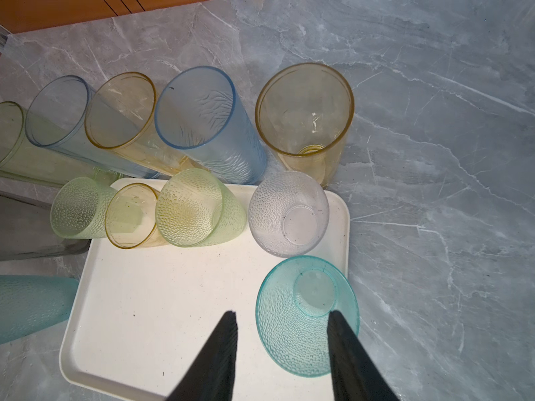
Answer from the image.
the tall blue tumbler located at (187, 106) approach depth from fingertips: 8 inches
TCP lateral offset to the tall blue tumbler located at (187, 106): Left: 4 inches
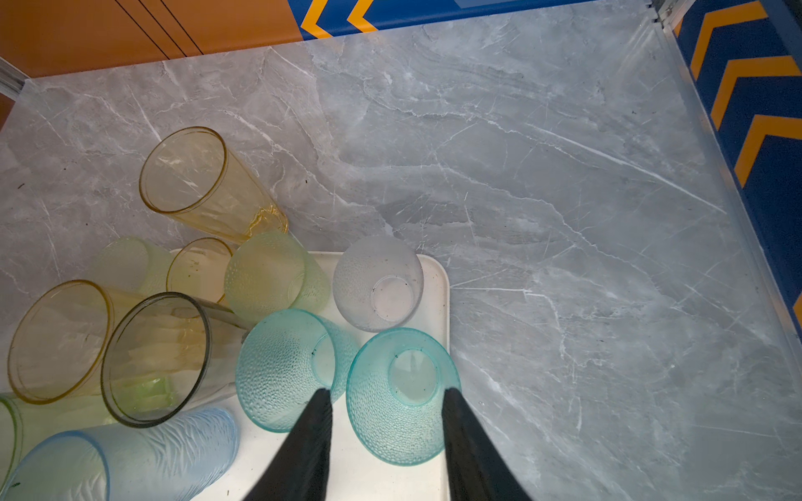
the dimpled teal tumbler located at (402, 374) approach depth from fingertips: 3 inches
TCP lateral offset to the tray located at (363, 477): Left: 1 inch
